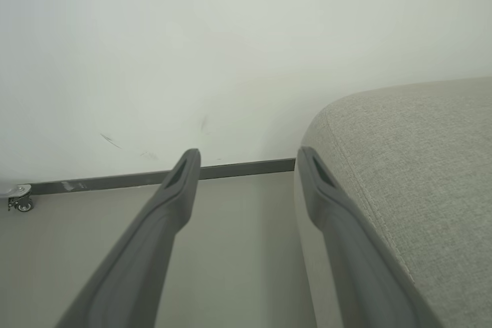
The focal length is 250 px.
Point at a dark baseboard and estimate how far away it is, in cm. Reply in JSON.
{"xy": [276, 166], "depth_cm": 69.8}
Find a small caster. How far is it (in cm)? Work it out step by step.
Pixel: (21, 203)
Opposite edges: (8, 206), (32, 200)
Apparent span = sqrt((32 - 8)^2 + (206 - 200)^2) = 25 px
Real span: about 6.5 cm
Depth = focal length * real span / apparent span = 250 * 6.5 / 25 = 65.0 cm
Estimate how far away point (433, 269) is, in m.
0.151
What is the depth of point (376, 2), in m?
0.451
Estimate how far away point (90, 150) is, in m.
0.668
